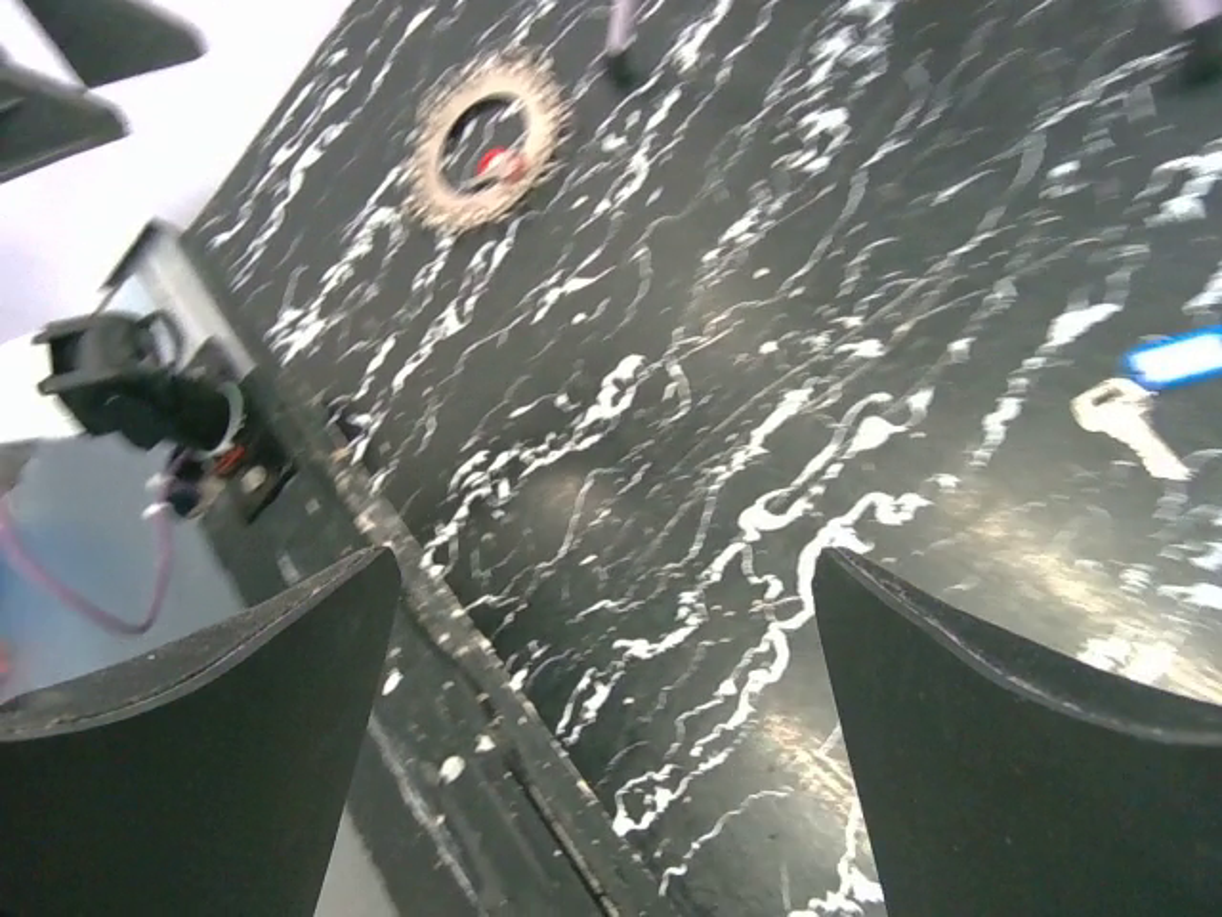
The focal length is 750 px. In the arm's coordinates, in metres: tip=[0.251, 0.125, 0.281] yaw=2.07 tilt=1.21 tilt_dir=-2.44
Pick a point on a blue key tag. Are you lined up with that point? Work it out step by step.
Blue key tag: at (1186, 358)
Spot straight below the gripper: (853, 646)
Offset right in the picture: about 0.160 m
Offset up in the picture: about 0.121 m
Picture right, in the arm's axes = (cos(yaw), sin(yaw)) = (cos(2.07), sin(2.07)) = (-0.479, 0.878)
Picture up, in the arm's axes = (-sin(yaw), cos(yaw)) = (-0.878, -0.479)
Move = offset right * picture right + offset up * picture up = 0.160 * (-0.479, 0.878) + 0.121 * (-0.878, -0.479) = (-0.183, 0.083) m
Goal = tip + move = (0.251, 0.125) + (-0.183, 0.083) = (0.068, 0.208) m
Length of the move = sqrt((-0.183)^2 + 0.083^2) = 0.201 m
Lined up (within 0.02 m)? 0.201 >= 0.02, so no
